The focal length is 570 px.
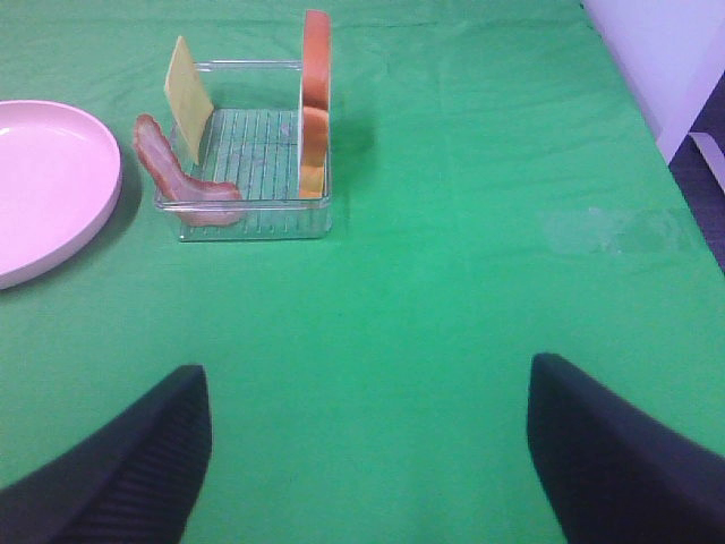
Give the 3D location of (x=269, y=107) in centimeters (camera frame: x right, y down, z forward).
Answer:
(-9.4, -14.5, 56.9)

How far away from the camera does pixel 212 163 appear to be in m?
0.513

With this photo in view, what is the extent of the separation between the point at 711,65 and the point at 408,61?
0.290 metres

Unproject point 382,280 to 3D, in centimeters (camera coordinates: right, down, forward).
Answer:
(1.5, 2.2, 43.4)

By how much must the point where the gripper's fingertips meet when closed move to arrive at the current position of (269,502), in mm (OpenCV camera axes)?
(-54, 114, 209)

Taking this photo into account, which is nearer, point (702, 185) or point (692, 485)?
point (692, 485)

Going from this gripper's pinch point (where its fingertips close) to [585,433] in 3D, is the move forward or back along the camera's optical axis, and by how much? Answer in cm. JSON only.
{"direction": "back", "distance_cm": 2.5}

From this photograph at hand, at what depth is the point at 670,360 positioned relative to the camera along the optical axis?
1.302 ft

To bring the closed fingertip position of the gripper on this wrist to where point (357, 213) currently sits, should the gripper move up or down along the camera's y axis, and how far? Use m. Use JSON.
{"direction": "up", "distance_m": 0.063}

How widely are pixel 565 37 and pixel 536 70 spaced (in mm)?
84

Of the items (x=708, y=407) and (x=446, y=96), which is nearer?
(x=708, y=407)

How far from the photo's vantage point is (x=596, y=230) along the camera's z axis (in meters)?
0.474

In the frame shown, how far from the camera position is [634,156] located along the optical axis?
536 mm

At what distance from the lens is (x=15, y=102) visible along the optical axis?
0.509m

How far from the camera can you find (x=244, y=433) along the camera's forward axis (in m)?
0.355

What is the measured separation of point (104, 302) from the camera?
1.357 ft

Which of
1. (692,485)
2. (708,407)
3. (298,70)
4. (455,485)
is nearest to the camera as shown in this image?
(692,485)

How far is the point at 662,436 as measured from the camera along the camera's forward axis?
0.278 feet

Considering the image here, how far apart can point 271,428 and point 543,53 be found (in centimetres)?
51.4

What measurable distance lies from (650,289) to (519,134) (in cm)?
19.6

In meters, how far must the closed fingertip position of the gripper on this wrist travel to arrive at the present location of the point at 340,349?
0.277

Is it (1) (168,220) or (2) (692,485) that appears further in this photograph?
(1) (168,220)

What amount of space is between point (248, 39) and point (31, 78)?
22.7cm

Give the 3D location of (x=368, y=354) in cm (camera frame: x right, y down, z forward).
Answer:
(0.4, 7.1, 39.2)

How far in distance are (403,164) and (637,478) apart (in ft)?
1.487

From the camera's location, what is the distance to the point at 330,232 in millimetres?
463

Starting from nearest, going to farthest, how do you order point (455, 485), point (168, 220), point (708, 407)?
point (455, 485)
point (708, 407)
point (168, 220)
